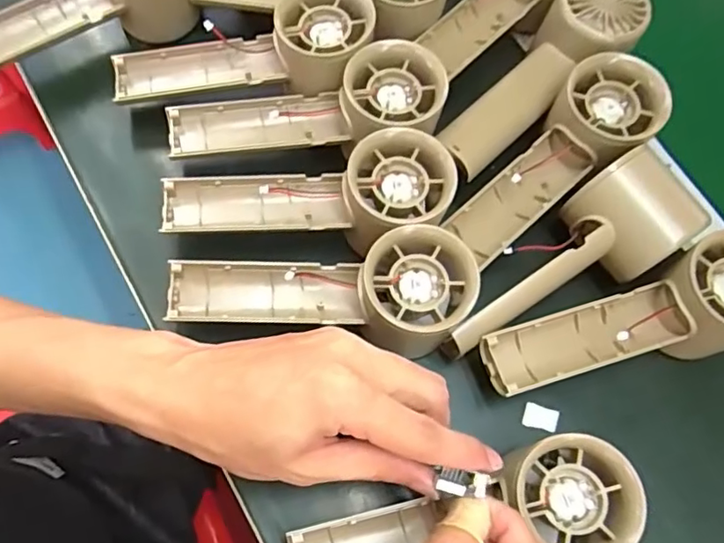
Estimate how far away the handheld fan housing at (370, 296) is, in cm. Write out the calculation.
Edges: (173, 261), (474, 304)
Physical span ≈ 15.9 cm
Span in the image = √((474 - 173)² + (304 - 261)²) = 304 px
Focal length ≈ 570 px
Distance = focal length × physical span / span in the image = 570 × 15.9 / 304 = 29.8 cm
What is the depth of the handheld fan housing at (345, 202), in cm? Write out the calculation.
Edges: (163, 232), (456, 165)
Physical span ≈ 16.5 cm
Span in the image = √((456 - 163)² + (232 - 165)²) = 301 px
Distance = focal length × physical span / span in the image = 570 × 16.5 / 301 = 31.2 cm
